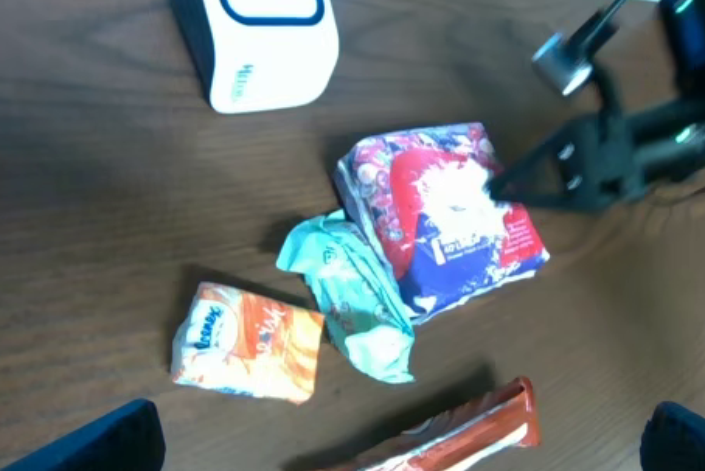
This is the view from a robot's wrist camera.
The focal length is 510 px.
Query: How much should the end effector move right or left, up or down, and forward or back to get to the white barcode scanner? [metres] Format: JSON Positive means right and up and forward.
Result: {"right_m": -0.090, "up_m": 0.067, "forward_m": 0.268}
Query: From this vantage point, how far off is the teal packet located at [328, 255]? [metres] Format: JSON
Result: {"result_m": 0.299}
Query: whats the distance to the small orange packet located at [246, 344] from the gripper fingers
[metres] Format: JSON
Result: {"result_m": 0.192}
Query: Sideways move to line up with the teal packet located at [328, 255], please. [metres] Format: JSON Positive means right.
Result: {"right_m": -0.042}
